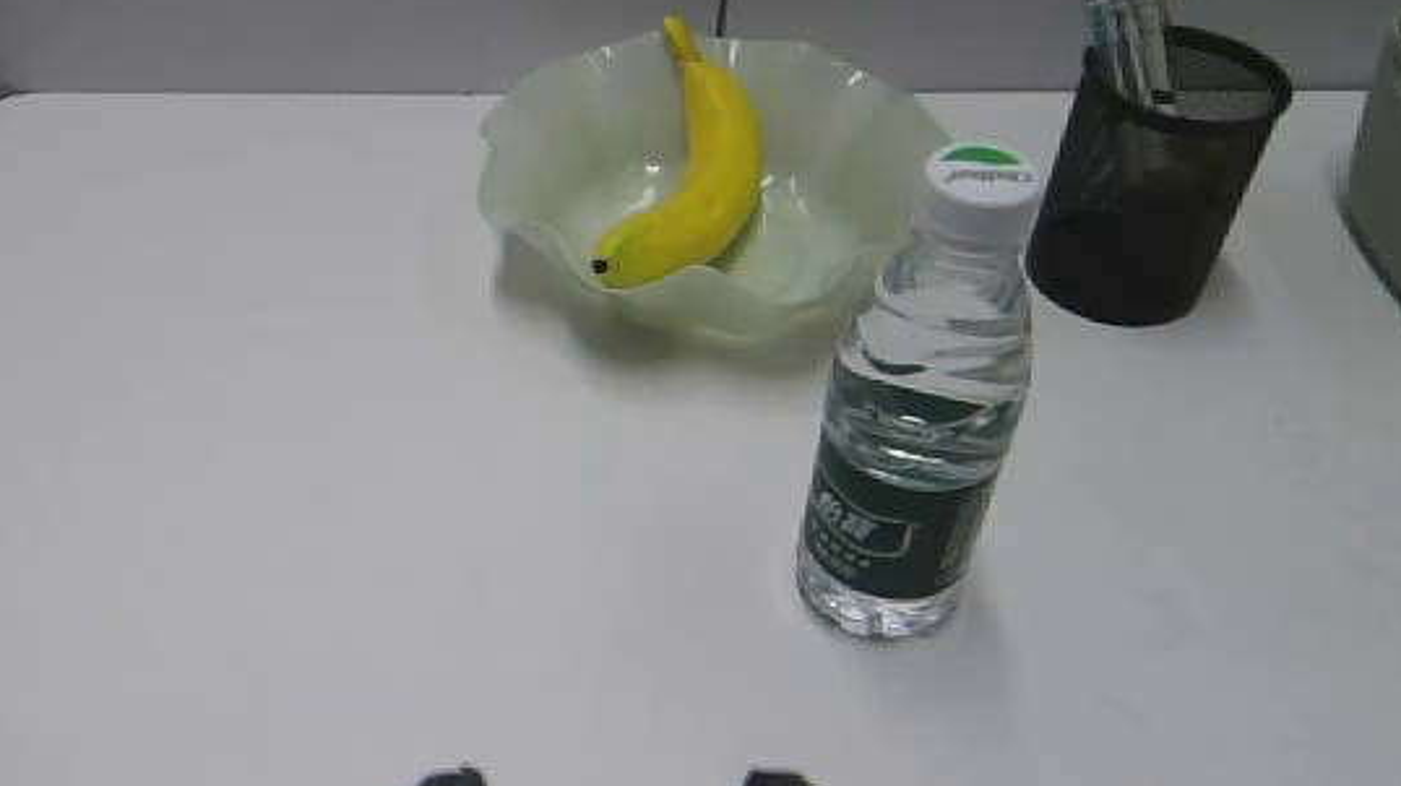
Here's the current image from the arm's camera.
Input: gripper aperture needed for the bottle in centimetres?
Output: About 5.8cm.
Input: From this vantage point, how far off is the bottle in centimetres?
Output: About 38.4cm.
